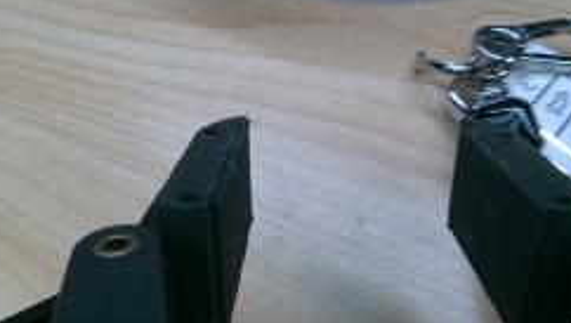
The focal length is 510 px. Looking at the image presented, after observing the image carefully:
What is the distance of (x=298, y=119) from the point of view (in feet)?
0.530

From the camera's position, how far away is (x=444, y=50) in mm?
173

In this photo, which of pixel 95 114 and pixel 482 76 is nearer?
pixel 482 76

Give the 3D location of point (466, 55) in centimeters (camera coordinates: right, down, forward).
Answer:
(6.2, -3.6, 17.1)

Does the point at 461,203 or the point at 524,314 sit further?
the point at 461,203

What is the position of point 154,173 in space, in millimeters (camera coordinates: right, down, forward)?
(-39, 3, 154)

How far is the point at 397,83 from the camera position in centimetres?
16.6

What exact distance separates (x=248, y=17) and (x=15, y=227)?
10.2cm

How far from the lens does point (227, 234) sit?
0.262ft

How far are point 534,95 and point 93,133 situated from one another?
0.133 meters

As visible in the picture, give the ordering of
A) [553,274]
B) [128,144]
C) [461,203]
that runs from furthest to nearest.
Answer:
[128,144] → [461,203] → [553,274]

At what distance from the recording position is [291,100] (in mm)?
165

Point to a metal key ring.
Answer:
(529,45)

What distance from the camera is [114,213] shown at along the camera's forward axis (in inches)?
5.85

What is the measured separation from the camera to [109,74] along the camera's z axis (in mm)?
176

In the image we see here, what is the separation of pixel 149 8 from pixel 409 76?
99mm

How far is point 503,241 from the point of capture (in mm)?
80

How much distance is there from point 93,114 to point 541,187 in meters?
0.138
